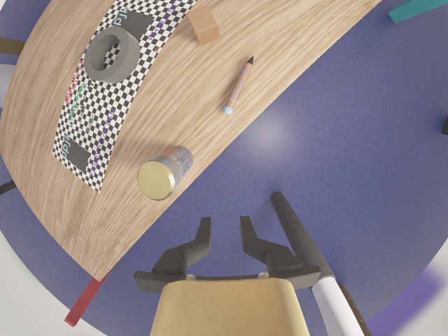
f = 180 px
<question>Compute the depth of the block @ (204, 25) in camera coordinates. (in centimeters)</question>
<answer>22.5 centimeters</answer>
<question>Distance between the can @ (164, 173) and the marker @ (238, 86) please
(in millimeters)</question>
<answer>192 millimeters</answer>
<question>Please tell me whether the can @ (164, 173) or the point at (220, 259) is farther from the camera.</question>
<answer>the point at (220, 259)</answer>
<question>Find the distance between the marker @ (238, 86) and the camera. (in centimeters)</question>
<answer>28.9 centimeters</answer>
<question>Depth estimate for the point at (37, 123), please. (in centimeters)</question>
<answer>32.1 centimeters</answer>
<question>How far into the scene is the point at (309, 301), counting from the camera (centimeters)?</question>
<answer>138.1 centimeters</answer>
